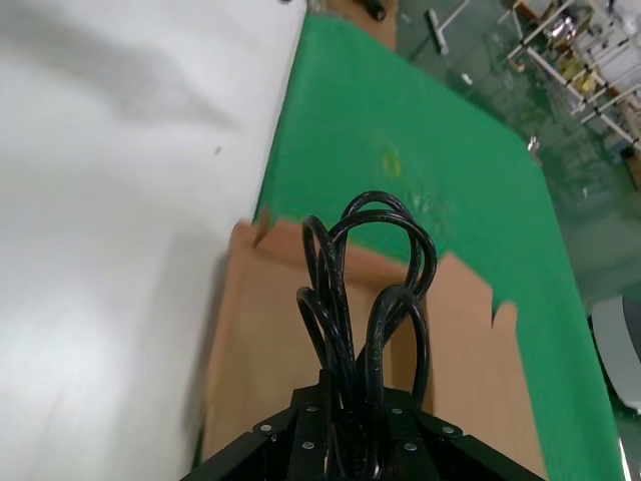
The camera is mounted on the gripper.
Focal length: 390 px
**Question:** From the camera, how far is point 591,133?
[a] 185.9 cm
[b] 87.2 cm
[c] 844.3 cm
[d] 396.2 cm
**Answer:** [d] 396.2 cm

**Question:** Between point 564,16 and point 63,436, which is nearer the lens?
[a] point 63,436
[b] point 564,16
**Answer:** [a] point 63,436

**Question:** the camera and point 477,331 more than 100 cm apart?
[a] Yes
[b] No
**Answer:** [b] No

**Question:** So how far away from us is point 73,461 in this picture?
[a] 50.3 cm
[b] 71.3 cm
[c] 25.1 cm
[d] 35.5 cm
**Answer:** [c] 25.1 cm

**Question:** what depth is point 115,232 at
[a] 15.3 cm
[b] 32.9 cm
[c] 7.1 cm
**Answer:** [b] 32.9 cm

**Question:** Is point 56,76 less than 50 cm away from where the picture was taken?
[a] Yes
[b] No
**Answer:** [a] Yes

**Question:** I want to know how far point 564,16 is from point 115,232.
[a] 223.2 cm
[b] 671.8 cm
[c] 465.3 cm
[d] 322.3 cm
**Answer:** [c] 465.3 cm

